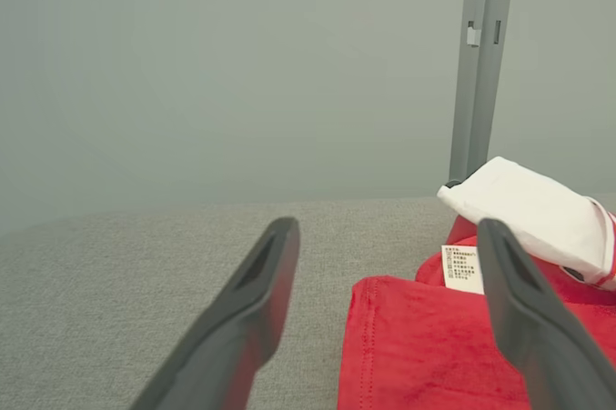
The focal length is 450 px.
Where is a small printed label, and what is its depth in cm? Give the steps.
Location: (460, 255)
Opposite edges: (461, 245), (464, 290)
Size in the image = sqrt((464 - 461)^2 + (290 - 245)^2) = 45 px
Actual size: about 2.9 cm
Depth = focal length * actual size / size in the image = 450 * 2.9 / 45 = 29.0 cm
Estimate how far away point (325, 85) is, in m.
0.690
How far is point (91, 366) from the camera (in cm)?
26.8
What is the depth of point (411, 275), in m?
0.338
